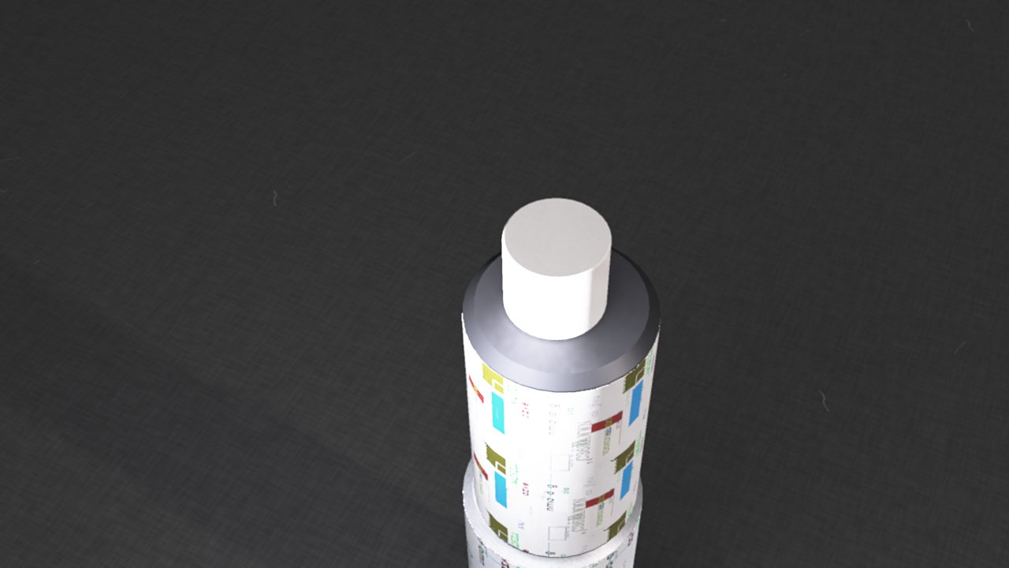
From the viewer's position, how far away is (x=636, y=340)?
1.277 ft

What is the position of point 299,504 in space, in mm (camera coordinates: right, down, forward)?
(-118, 127, 695)

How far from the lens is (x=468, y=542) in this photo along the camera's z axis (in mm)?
512

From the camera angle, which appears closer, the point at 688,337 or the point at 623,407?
the point at 623,407

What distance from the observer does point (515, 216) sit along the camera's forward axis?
0.382 m

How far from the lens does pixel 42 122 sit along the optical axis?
903 millimetres

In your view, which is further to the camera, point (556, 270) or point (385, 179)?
point (385, 179)

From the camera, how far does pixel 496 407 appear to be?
404 mm

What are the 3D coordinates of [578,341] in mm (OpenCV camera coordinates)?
(24, 19, 389)

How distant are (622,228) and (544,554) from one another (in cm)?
39.1

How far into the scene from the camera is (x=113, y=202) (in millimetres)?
849

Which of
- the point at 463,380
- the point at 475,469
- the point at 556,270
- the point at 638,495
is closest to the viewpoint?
the point at 556,270

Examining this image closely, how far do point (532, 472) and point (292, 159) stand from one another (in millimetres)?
504

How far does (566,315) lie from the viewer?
1.246 feet

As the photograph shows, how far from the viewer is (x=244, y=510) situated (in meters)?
0.692

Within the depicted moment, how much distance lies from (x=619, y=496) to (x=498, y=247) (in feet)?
1.259

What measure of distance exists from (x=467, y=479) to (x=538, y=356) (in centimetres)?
13.1
